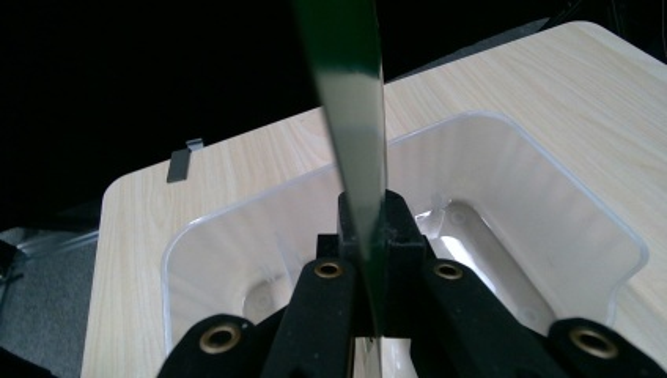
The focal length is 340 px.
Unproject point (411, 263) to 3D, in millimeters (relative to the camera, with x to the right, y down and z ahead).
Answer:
(17, 16, 75)

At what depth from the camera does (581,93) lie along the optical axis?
346 mm

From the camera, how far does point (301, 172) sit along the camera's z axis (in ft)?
1.123

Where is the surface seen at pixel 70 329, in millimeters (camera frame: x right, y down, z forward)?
(-744, 399, 960)

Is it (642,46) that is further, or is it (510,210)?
(642,46)

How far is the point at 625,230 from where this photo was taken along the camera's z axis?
0.168 m

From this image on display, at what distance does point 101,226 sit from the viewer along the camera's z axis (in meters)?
0.341

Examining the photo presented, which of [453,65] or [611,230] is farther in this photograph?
[453,65]

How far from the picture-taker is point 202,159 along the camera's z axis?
37.3 cm

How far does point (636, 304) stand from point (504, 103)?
21.1cm

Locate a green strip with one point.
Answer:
(357, 134)

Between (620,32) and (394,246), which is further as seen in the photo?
(620,32)

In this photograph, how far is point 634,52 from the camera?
14.46 inches

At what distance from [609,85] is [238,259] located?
39.6 cm

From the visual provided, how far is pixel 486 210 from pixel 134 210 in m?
0.335

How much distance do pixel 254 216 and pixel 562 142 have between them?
0.287 metres

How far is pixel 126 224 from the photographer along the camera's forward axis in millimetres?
338

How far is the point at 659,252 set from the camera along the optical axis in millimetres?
247
